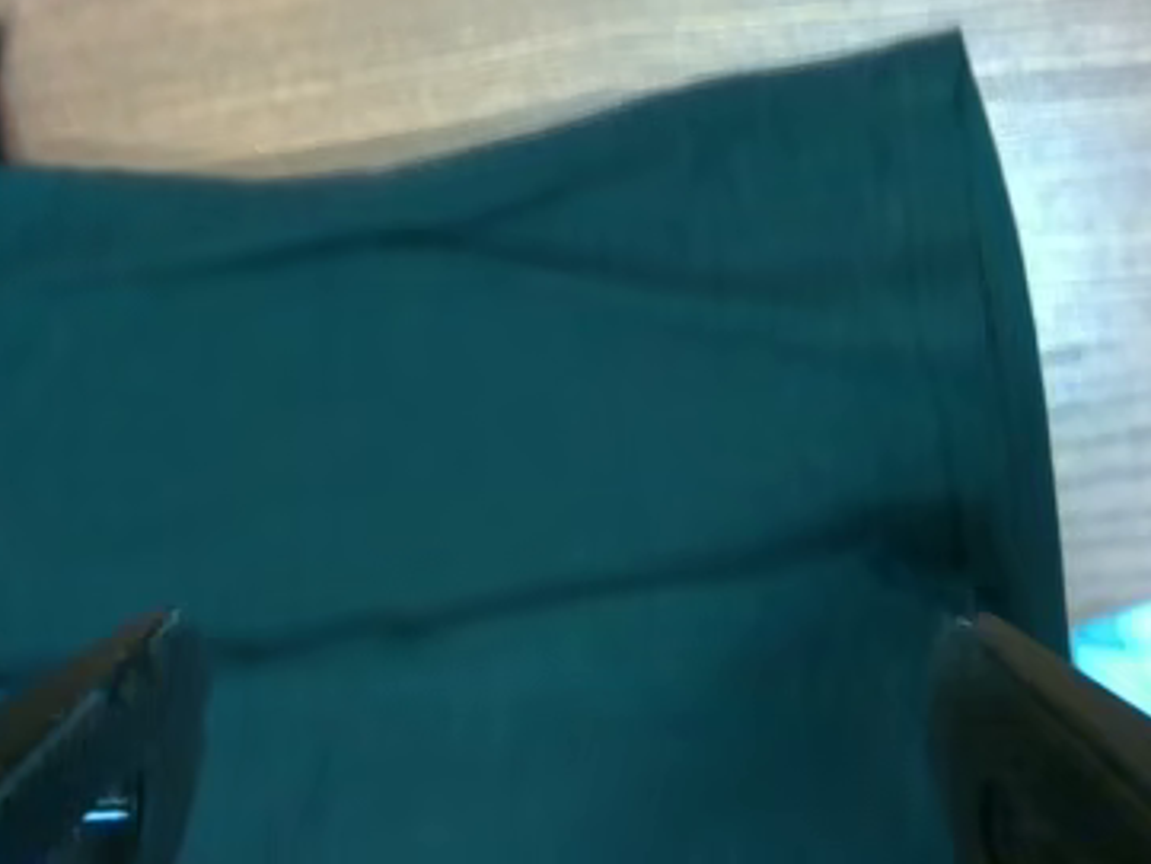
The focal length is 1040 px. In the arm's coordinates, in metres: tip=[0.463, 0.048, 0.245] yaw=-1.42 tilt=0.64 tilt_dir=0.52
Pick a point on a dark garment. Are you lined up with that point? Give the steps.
Dark garment: at (546, 419)
Spot straight below the gripper: (767, 522)
Gap right in the picture: about -0.075 m
Gap up in the picture: about 0.034 m
Picture right, in the arm's axes = (cos(yaw), sin(yaw)) = (cos(-1.42), sin(-1.42)) = (0.150, -0.989)
Picture up, in the arm's axes = (-sin(yaw), cos(yaw)) = (0.989, 0.150)
Move = gap right * picture right + gap up * picture up = -0.075 * (0.150, -0.989) + 0.034 * (0.989, 0.150) = (0.022, 0.079) m
Goal = tip + move = (0.463, 0.048) + (0.022, 0.079) = (0.485, 0.127) m
Distance to move = sqrt(0.022^2 + 0.079^2) = 0.082 m
Lined up (within 0.02 m)? 0.082 >= 0.02, so no
